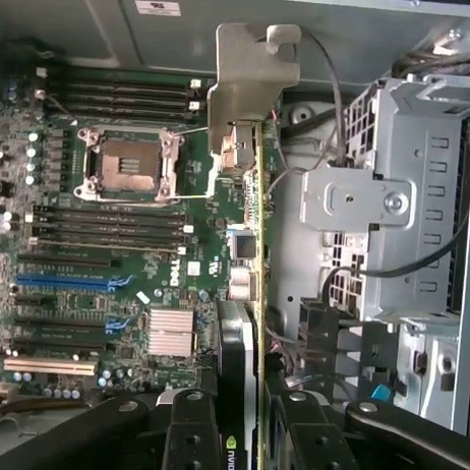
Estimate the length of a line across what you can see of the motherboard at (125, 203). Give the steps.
Physical size ≈ 30.7 cm
Endpoints: (118, 71), (135, 391)
Size in pixels = sqrt((135 - 118)^2 + (391 - 71)^2) = 320 px
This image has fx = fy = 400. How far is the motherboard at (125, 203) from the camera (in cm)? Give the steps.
Depth = focal length * physical size / size in pixels = 400 * 30.7 / 320 = 38.4 cm
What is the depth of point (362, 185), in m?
0.31
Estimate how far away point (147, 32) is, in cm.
31.2
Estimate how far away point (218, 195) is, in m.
0.39
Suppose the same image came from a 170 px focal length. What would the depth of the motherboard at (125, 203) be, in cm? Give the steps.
Depth = focal length * physical size / size in pixels = 170 * 30.7 / 320 = 16.3 cm
